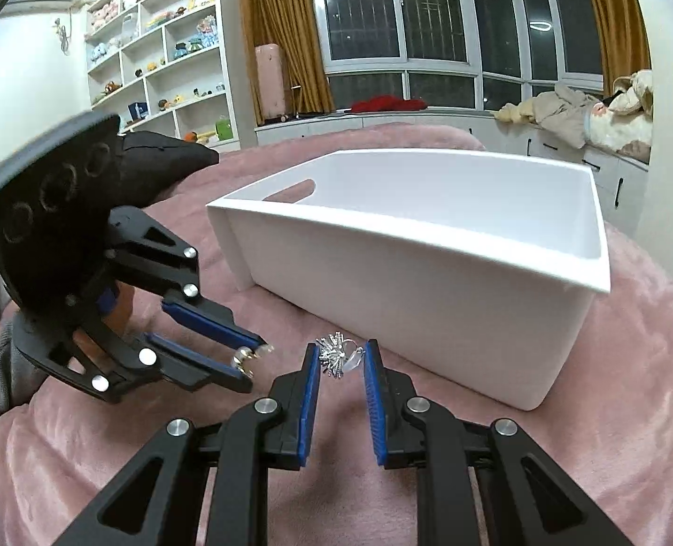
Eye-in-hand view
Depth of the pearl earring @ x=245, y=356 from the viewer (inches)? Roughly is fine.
5 in

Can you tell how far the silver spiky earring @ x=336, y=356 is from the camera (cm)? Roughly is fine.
12 cm

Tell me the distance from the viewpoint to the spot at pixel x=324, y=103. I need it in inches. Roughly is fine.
76 in

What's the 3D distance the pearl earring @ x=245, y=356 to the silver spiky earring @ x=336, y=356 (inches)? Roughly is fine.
2 in

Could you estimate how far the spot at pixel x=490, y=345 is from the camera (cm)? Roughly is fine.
11 cm

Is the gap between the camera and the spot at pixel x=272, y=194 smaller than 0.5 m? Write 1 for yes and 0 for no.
1

